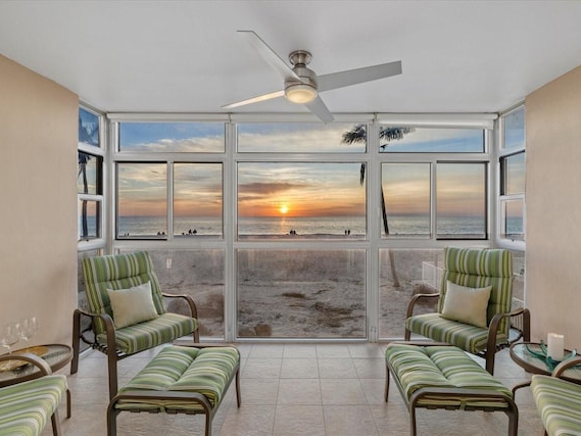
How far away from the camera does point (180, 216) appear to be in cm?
408

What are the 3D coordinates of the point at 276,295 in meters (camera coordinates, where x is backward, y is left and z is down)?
(-4.11, 0.17, 0.92)

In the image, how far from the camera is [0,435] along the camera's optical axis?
1.59 m

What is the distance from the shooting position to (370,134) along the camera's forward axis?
155 inches

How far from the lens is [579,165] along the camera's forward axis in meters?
2.68

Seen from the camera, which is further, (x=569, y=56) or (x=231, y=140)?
(x=231, y=140)

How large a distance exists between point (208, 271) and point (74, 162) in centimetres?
175

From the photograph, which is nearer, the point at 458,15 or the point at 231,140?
the point at 458,15

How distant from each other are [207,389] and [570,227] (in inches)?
118

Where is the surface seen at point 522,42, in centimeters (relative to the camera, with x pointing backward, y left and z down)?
(-228, -155, -117)

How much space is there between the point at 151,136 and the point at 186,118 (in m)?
0.54

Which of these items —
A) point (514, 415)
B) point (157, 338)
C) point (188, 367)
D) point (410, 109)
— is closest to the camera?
point (514, 415)

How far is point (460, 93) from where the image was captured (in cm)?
323

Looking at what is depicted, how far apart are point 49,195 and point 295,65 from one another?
2382 mm

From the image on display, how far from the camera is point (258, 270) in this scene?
4.06 meters

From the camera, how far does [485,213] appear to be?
4.05m

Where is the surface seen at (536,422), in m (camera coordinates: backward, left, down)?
(-2.39, -1.72, 1.43)

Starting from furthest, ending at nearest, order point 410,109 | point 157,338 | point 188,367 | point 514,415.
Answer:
point 410,109
point 157,338
point 188,367
point 514,415

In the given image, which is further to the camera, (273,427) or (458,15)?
(273,427)

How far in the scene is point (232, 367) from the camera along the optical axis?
7.73 feet

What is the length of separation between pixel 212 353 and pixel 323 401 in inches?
37.3

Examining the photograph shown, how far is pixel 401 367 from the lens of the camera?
229 cm

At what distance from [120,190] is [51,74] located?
1496 millimetres
